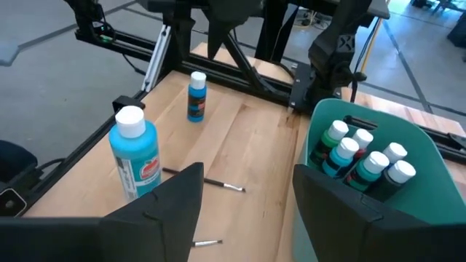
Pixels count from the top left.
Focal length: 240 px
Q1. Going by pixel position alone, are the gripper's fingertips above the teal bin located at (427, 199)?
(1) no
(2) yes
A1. (2)

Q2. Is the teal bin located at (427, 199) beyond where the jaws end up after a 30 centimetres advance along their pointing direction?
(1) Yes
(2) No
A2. (2)

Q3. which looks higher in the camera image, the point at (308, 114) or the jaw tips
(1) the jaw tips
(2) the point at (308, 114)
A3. (2)

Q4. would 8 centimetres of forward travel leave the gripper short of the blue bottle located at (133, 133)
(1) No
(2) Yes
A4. (2)

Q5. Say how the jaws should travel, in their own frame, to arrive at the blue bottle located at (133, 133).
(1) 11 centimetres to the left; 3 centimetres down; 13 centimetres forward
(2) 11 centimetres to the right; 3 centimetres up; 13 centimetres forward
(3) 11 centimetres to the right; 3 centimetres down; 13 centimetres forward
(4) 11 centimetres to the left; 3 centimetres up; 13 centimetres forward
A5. (1)

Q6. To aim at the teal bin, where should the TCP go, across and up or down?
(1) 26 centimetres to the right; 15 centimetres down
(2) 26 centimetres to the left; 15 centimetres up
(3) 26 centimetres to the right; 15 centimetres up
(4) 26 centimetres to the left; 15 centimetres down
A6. (1)

